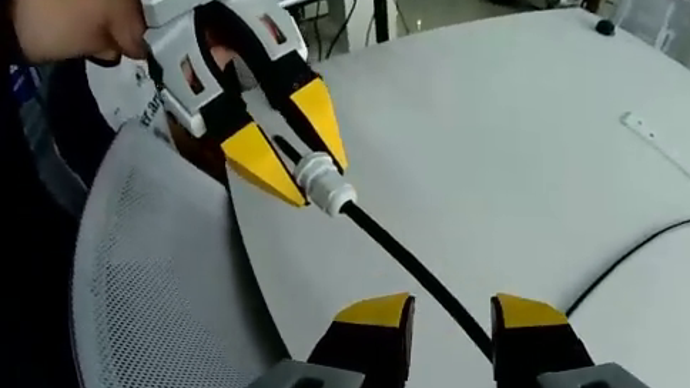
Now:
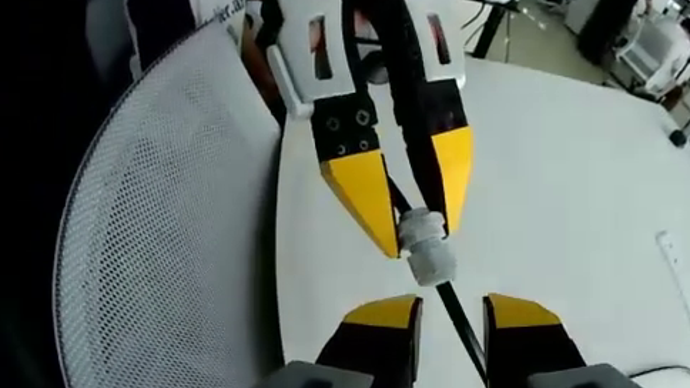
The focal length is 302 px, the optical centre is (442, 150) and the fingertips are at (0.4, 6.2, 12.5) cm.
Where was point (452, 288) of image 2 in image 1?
[361, 209]
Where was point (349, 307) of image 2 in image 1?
[339, 307]
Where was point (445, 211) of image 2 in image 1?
[327, 148]
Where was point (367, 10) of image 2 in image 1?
[224, 40]
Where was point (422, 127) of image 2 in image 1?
[282, 94]
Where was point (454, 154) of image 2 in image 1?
[314, 102]
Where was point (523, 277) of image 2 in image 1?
[495, 204]
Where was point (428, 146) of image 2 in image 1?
[291, 105]
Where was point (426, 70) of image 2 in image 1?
[270, 53]
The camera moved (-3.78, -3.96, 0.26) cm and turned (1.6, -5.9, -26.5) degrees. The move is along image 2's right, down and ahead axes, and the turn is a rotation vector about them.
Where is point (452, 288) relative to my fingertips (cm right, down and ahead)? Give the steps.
Same point in image 1: (361, 209)
Lens distortion: too large to triangulate
Estimated depth ≈ 12.5 cm
Right of the camera ≈ 0.4 cm
Down from the camera ≈ 6.2 cm
Offset = (right, down, depth) − fingertips = (0.4, 6.2, 12.5) − (0.4, 6.2, 12.5) = (0.0, 0.0, 0.0) cm
Is that point where the fingertips would close? yes
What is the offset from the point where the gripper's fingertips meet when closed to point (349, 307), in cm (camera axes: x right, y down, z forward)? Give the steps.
Same point in image 1: (339, 307)
Lens distortion: too large to triangulate
Estimated depth ≈ 23.3 cm
Right of the camera ≈ -8.2 cm
Down from the camera ≈ 13.9 cm
Offset = (right, down, depth) − fingertips = (-8.2, 13.9, 23.3) − (0.4, 6.2, 12.5) = (-8.6, 7.7, 10.8) cm
Is that point where the fingertips would close? no
